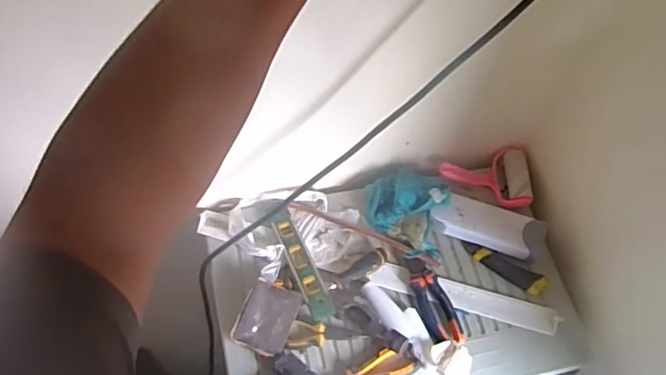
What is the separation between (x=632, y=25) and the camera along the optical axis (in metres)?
0.78

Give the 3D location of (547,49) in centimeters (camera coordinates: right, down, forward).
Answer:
(32.6, -20.7, 86.8)

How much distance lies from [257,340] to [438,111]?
0.50 m

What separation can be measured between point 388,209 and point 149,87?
0.68m

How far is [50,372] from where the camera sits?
0.898ft

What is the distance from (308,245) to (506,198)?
380 millimetres

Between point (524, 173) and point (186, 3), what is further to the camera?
point (524, 173)

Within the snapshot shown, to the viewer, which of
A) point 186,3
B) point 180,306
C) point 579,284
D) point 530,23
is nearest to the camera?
point 186,3

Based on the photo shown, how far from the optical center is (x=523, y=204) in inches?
39.04

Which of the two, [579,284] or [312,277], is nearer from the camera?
[312,277]

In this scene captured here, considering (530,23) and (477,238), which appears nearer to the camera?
(530,23)

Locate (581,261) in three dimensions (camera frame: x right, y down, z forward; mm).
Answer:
(473, 142, 1055)

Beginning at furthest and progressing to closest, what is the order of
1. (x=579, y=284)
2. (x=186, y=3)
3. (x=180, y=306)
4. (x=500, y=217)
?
(x=180, y=306) → (x=579, y=284) → (x=500, y=217) → (x=186, y=3)

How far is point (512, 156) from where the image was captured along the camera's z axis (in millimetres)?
1059

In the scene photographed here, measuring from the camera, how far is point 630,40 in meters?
0.79

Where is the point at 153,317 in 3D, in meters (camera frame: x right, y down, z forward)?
(-0.464, 0.336, 1.400)

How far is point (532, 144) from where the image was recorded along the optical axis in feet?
3.27

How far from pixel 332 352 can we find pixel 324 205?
266mm

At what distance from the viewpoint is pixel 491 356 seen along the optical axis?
89.3 cm

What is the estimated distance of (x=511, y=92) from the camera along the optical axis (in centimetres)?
94.1

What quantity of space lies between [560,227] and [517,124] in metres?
0.23

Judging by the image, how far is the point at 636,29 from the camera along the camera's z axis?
0.78 meters

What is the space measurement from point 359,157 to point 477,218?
0.24 metres
